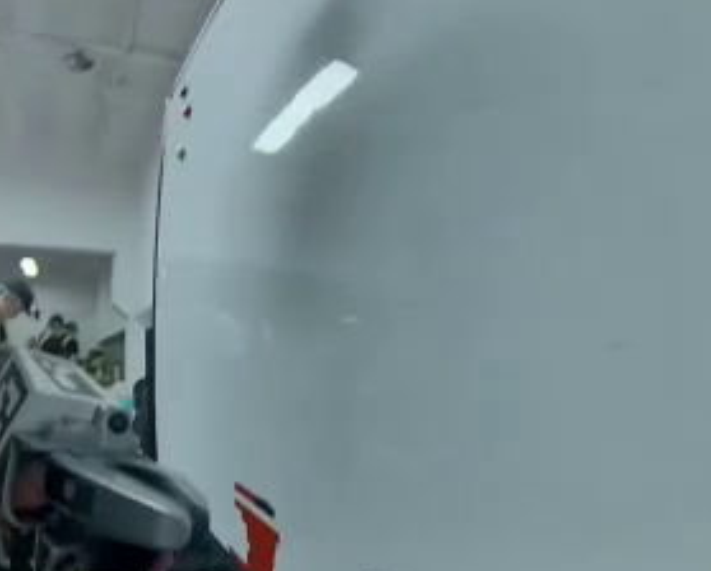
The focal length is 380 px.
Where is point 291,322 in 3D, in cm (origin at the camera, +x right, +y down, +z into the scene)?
(-5.6, 3.1, 33.8)

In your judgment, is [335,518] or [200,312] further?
[200,312]

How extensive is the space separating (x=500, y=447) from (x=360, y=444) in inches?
4.20

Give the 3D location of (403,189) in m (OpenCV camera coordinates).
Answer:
(0.030, -0.060, 0.251)

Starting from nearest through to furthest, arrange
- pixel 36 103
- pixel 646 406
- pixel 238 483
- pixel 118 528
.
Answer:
1. pixel 646 406
2. pixel 118 528
3. pixel 238 483
4. pixel 36 103

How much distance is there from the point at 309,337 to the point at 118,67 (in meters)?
2.931

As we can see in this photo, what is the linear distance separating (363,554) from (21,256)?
166.93 inches

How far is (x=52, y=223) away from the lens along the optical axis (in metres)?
2.988

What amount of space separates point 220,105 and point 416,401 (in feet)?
1.951

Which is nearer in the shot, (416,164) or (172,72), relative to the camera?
(416,164)

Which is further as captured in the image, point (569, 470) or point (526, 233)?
point (526, 233)

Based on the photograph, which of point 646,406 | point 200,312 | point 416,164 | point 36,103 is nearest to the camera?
point 646,406

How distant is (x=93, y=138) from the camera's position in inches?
112.78

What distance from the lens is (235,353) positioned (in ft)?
1.432

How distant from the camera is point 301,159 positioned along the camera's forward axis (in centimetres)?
36.5

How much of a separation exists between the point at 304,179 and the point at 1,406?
0.984ft

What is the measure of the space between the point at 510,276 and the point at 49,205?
400.2 centimetres

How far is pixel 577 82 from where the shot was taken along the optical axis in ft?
0.558

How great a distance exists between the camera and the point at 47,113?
8.163ft

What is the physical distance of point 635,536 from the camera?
0.111 metres

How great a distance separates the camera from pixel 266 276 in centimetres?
39.4

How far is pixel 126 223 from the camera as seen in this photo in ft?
11.125

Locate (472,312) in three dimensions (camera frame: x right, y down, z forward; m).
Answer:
(0.060, 0.012, 0.197)
